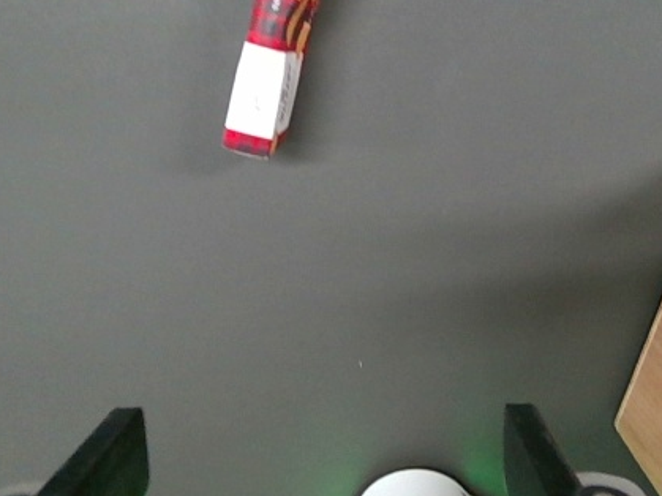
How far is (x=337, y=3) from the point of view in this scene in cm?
57.6

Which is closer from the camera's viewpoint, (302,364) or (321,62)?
(321,62)

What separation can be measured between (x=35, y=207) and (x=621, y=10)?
627mm

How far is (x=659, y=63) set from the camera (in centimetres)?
57.5

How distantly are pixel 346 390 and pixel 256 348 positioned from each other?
4.48 inches

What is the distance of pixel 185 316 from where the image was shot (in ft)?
2.27

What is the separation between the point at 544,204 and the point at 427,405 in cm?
26.5

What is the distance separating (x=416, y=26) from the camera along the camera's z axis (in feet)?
1.90

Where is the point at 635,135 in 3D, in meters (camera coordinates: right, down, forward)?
(0.310, -0.115, 0.598)

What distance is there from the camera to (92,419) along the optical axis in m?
0.74

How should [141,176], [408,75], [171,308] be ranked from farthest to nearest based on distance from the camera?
[171,308] > [141,176] > [408,75]

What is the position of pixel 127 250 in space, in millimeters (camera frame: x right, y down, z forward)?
(-217, 2, 670)

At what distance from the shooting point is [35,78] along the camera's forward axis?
0.62 m

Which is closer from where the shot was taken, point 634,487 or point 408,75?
point 408,75

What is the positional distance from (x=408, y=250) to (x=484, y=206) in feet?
0.30

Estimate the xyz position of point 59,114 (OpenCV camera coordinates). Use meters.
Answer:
(-0.274, -0.135, 0.626)

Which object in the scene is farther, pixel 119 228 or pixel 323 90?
pixel 119 228

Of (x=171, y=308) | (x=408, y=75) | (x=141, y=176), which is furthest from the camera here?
(x=171, y=308)

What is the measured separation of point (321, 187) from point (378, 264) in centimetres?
10.4

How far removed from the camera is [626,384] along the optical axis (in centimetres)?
68.8

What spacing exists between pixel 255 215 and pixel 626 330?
0.43 m

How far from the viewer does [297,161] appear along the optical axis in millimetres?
628

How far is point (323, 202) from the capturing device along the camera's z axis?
640mm
